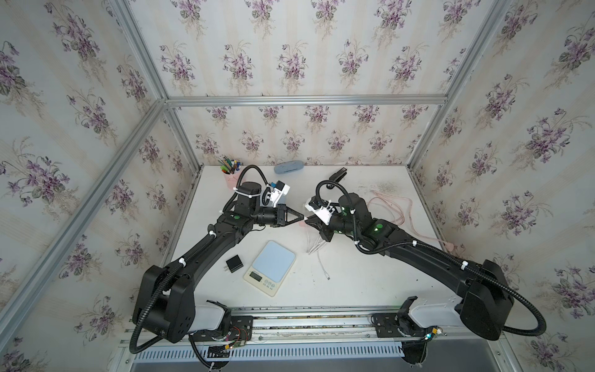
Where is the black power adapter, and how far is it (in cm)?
(234, 263), 85.8 cm
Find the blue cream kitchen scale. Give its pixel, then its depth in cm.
(267, 272), 83.5 cm
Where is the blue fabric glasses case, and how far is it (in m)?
(292, 166), 1.190 m
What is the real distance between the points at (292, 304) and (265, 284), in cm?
11.9
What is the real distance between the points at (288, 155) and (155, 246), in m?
0.728
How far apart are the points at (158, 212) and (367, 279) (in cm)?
88.2
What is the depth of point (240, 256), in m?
0.901
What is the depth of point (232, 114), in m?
1.031
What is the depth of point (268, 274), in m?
0.833
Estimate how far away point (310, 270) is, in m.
0.866
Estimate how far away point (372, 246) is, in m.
0.563
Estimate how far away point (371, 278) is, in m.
0.849
